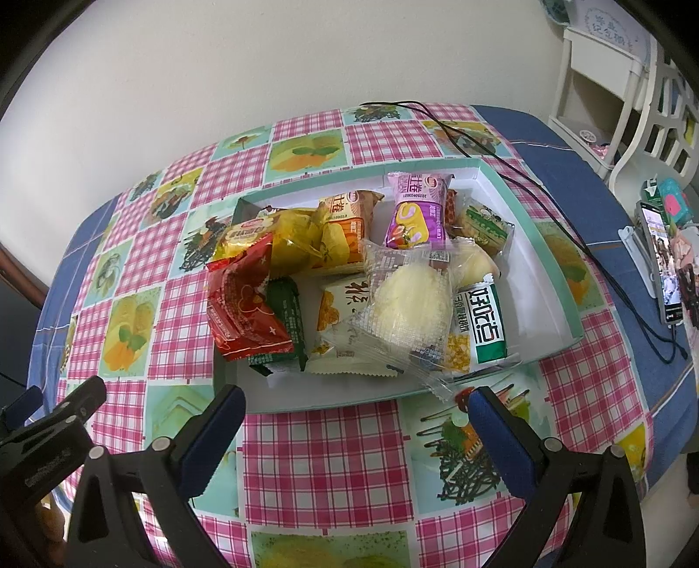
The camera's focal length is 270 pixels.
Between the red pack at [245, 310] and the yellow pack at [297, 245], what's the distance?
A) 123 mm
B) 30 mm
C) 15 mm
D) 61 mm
D) 61 mm
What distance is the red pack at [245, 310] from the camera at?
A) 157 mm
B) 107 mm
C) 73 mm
A) 157 mm
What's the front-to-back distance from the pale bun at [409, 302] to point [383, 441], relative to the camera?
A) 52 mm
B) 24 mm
B) 24 mm
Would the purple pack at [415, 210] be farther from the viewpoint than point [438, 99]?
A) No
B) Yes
A) No
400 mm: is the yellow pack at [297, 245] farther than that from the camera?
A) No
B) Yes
A) No
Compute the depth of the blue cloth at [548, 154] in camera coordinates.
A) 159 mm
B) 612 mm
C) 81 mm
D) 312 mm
D) 312 mm
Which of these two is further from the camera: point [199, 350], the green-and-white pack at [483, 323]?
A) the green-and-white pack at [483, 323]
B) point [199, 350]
B) point [199, 350]
